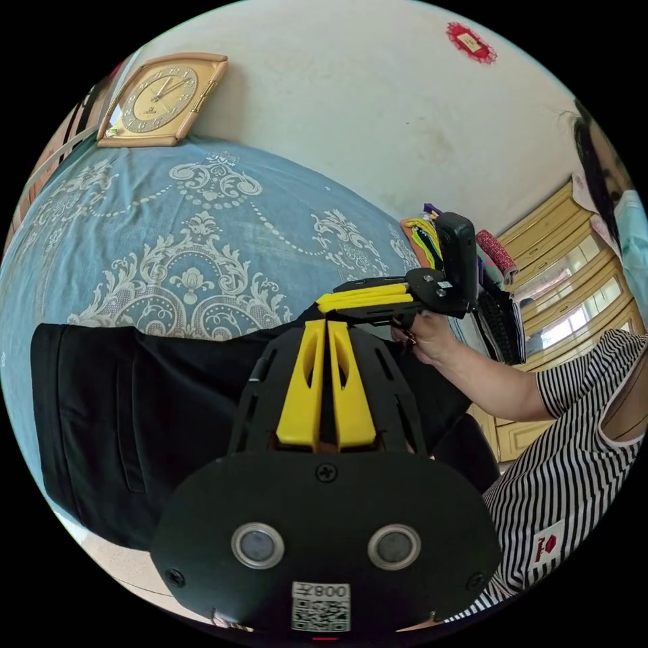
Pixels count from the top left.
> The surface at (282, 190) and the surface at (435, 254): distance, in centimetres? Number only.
74
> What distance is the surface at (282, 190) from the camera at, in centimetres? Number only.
46
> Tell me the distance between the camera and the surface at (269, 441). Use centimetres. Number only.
6
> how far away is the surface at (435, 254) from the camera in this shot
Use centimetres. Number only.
79
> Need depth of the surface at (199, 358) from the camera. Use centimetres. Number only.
18
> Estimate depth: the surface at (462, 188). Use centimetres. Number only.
78
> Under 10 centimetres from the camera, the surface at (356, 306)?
No.
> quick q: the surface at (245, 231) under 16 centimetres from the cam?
No.
